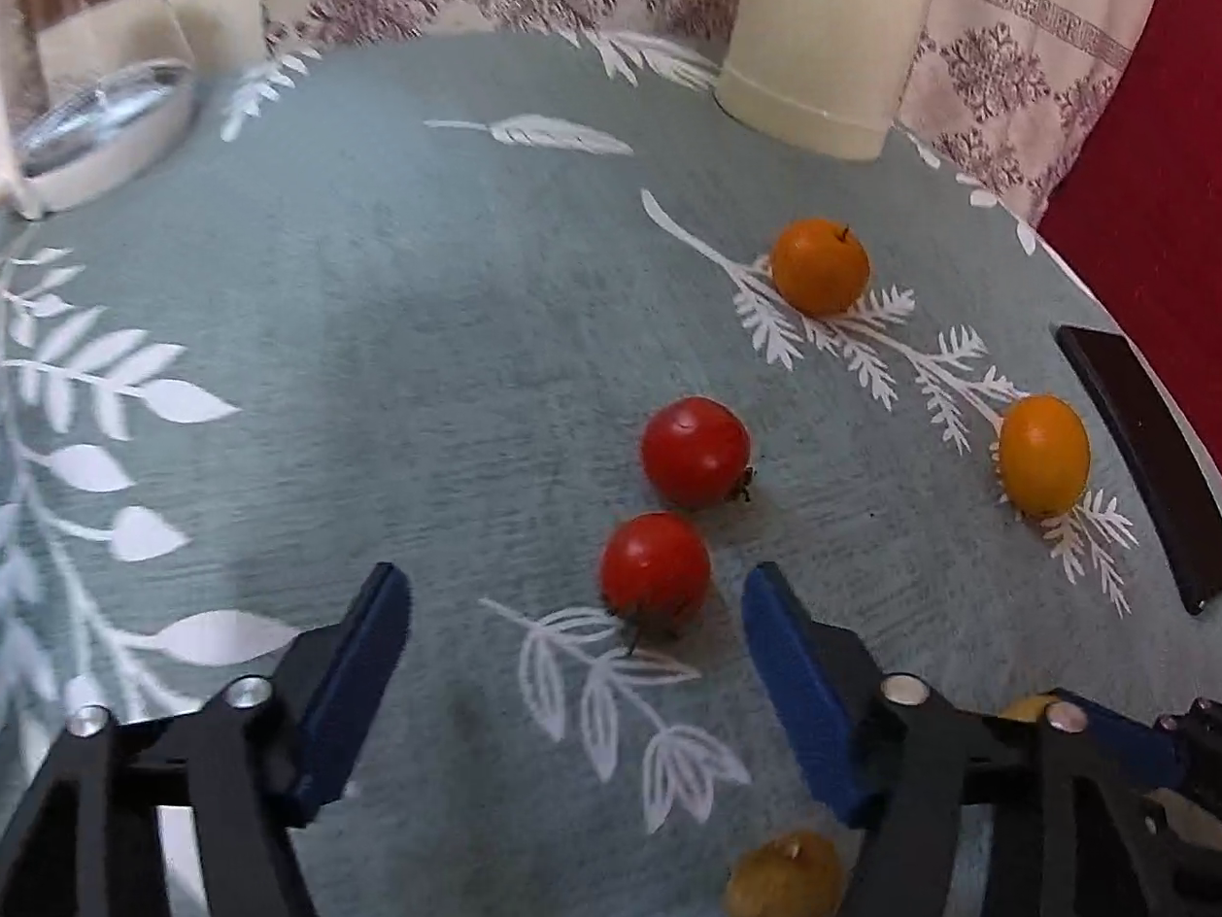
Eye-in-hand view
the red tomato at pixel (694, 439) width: 2.9 centimetres
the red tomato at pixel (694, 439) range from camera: 15.1 centimetres
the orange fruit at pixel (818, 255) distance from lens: 20.3 centimetres
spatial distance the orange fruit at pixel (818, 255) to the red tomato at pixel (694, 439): 10.3 centimetres
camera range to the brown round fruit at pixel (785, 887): 8.5 centimetres
